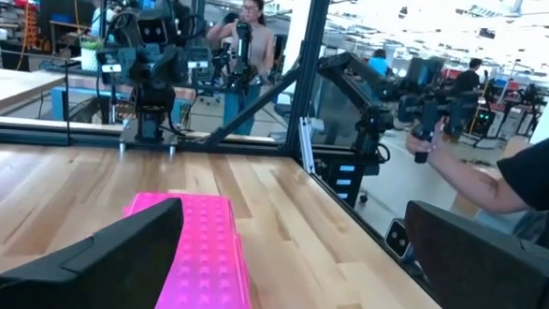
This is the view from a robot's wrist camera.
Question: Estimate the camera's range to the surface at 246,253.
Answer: 39.9 centimeters

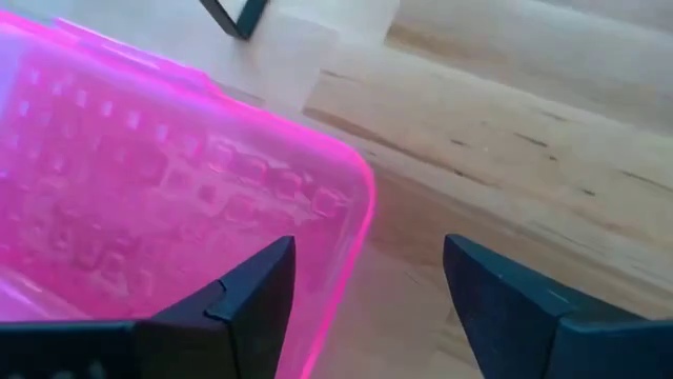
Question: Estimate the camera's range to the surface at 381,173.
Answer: 15.7 centimeters

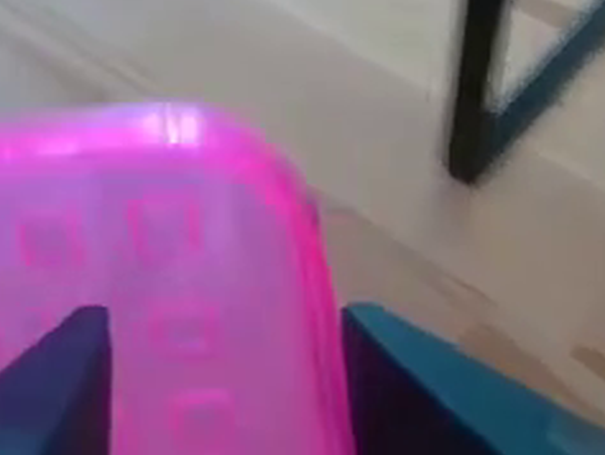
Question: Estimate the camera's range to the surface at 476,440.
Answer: 7.4 centimeters

